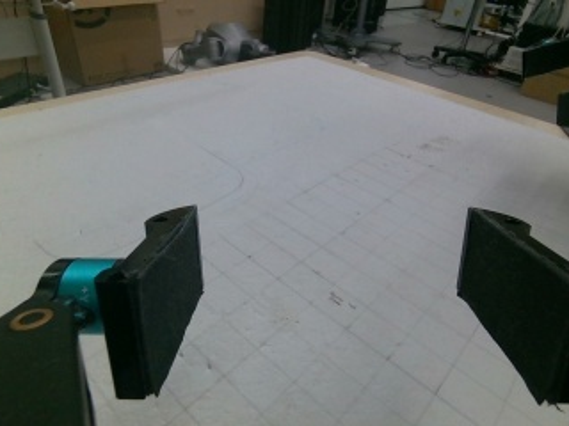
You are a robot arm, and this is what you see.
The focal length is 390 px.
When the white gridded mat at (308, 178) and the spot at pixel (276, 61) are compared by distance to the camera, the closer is the white gridded mat at (308, 178).
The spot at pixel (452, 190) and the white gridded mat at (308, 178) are 0.121 m apart.
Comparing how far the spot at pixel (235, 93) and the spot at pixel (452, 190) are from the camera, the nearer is the spot at pixel (452, 190).
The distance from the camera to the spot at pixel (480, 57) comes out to 3.138 m.
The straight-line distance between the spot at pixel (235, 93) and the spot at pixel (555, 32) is 3.441 m.
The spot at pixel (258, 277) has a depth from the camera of 0.214 m.
